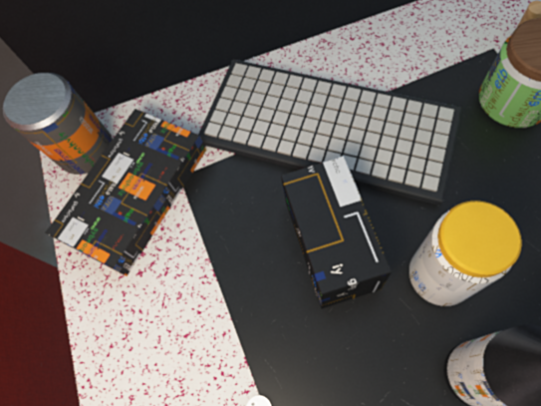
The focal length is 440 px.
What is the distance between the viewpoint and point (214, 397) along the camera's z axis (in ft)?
1.43

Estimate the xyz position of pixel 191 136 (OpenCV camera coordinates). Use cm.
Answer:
(-9.2, -7.9, 51.6)

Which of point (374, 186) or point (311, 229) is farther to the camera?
point (374, 186)

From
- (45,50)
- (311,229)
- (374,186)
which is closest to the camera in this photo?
(311,229)

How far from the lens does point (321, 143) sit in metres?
0.52

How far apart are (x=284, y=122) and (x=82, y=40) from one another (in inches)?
13.97

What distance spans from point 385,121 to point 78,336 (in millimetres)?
424

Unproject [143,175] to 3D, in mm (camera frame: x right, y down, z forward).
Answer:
(-144, -32, 502)

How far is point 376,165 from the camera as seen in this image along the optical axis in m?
0.50

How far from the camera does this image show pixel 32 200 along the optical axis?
1.44 m

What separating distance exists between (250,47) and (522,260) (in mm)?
565

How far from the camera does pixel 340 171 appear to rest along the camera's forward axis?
432 mm

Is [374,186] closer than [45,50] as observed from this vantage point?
Yes

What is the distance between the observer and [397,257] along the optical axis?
46.9cm

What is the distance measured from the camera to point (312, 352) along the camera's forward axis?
0.44 m

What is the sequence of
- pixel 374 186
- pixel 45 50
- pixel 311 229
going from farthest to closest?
pixel 45 50 > pixel 374 186 > pixel 311 229

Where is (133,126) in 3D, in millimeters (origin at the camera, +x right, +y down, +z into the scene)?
(-165, -92, 531)

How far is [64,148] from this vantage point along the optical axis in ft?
1.62

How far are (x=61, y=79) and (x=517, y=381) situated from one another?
0.50 metres

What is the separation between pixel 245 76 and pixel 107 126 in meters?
0.19

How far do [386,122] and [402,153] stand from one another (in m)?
0.05

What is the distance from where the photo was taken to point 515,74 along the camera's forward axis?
451mm
